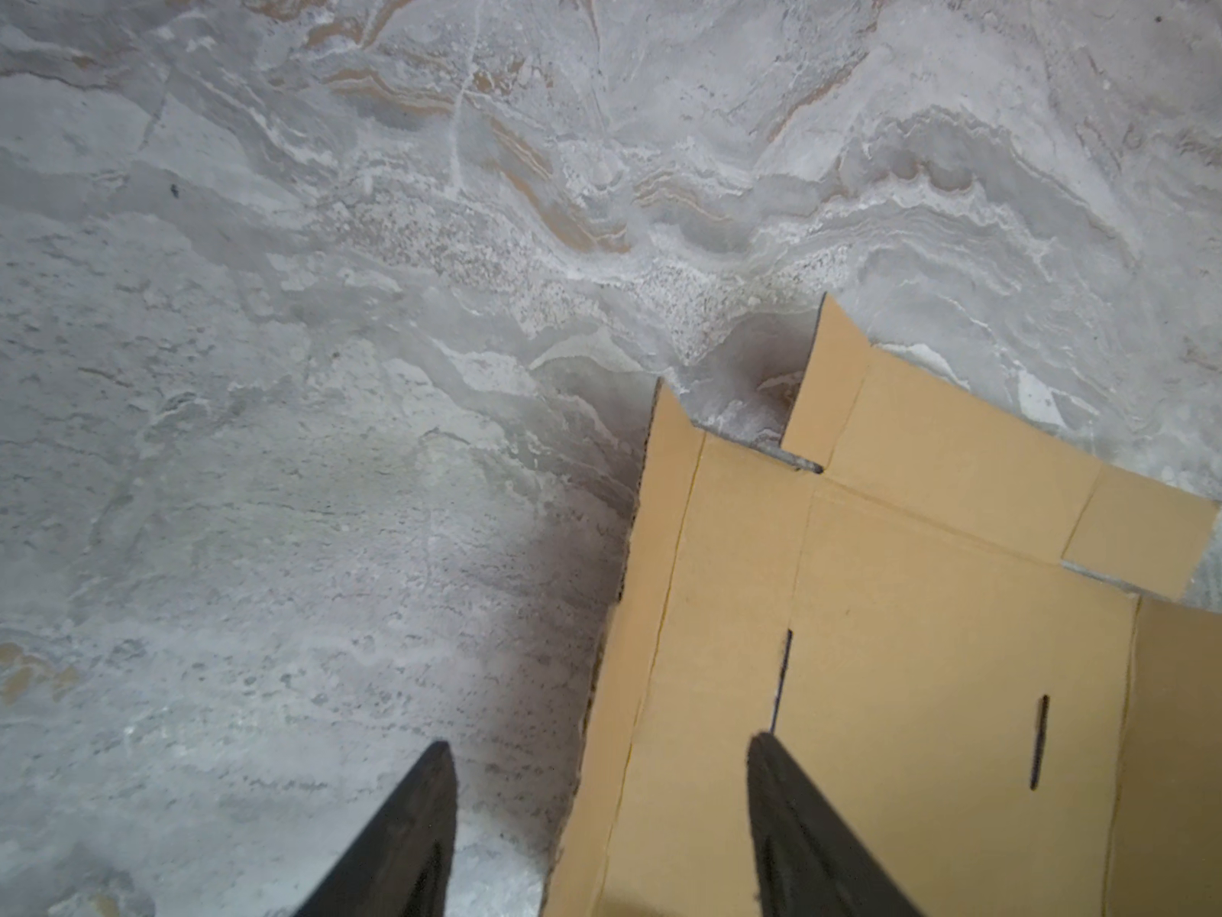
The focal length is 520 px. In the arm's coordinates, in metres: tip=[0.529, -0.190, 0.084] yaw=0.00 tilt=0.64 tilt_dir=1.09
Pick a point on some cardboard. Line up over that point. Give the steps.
Cardboard: pixel (914, 594)
Going straight down, the gripper lands at: (523, 670)
Gap right in the image ~ 0.158 m
Gap up in the image ~ 0.015 m
Image right, in the arm's axes = (cos(yaw), sin(yaw)) = (cos(0.00), sin(0.00)) = (1.000, 0.000)
Image up, in the arm's axes = (-sin(yaw), cos(yaw)) = (0.000, 1.000)
Move = gap right * image right + gap up * image up = 0.158 * (1.000, 0.000) + 0.015 * (0.000, 1.000) = (0.158, 0.015) m
New position = tip + move = (0.529, -0.190) + (0.158, 0.015) = (0.687, -0.175) m
Distance to move = sqrt(0.158**2 + 0.015**2) = 0.159 m
Lined up already (within 0.02 m)? 0.159 >= 0.02, so no
